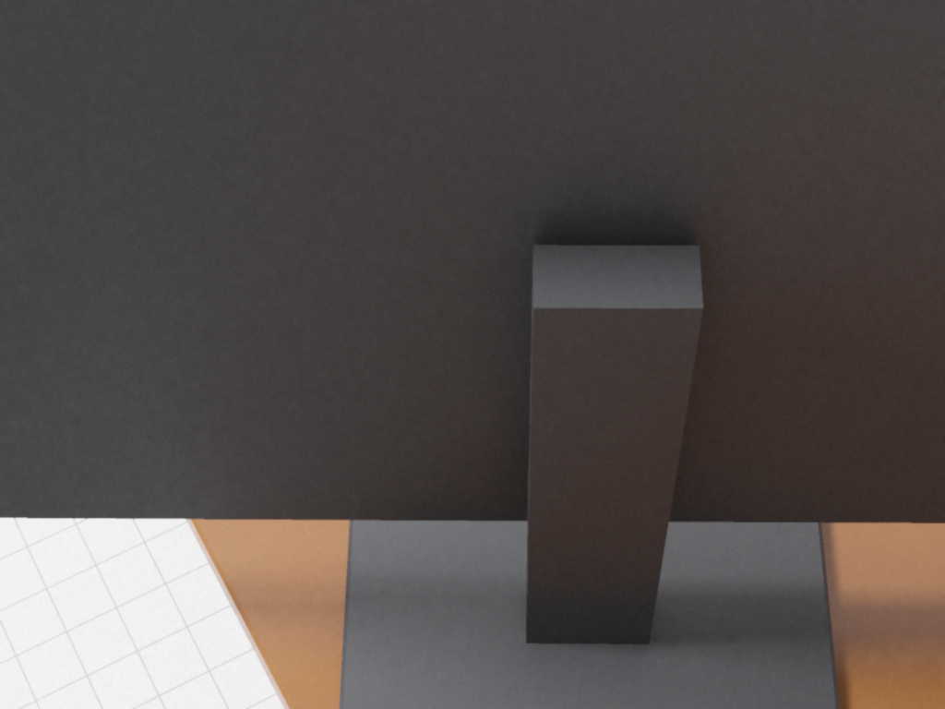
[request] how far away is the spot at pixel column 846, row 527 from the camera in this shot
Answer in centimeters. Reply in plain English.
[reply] Estimated at 86.8 cm.
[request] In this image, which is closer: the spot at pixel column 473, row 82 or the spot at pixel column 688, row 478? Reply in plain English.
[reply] The spot at pixel column 473, row 82.
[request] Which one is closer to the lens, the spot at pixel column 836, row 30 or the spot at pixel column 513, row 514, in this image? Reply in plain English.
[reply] the spot at pixel column 836, row 30
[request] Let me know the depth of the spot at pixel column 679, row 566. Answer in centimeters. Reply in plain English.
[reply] Looks like 84.7 cm.
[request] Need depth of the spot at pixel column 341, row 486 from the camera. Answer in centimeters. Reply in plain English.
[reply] 76.1 cm.
